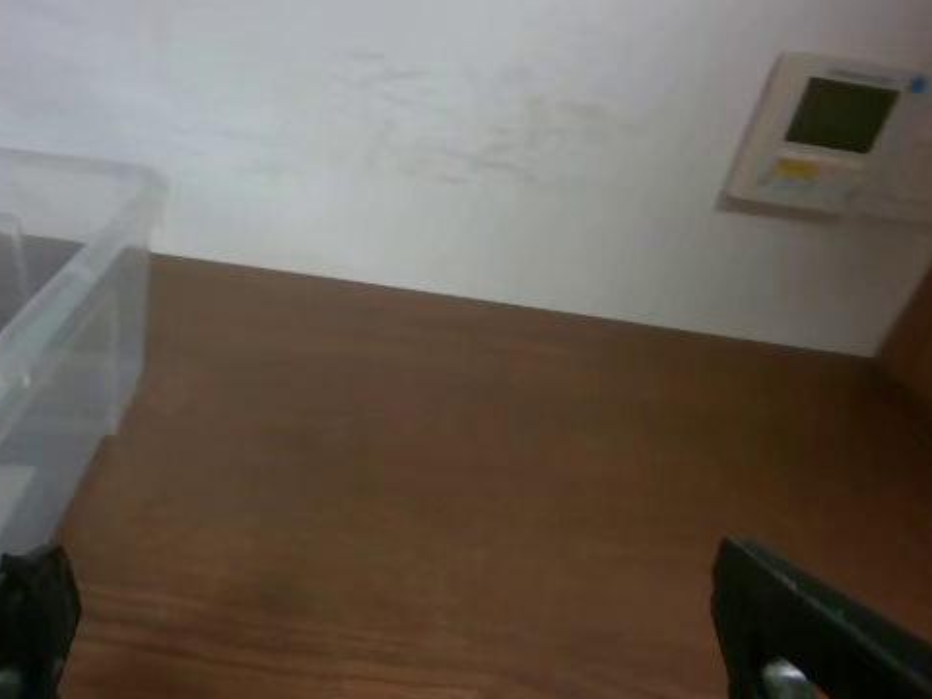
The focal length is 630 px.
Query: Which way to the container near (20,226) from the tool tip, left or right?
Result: left
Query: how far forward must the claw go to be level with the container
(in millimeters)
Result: approximately 307 millimetres
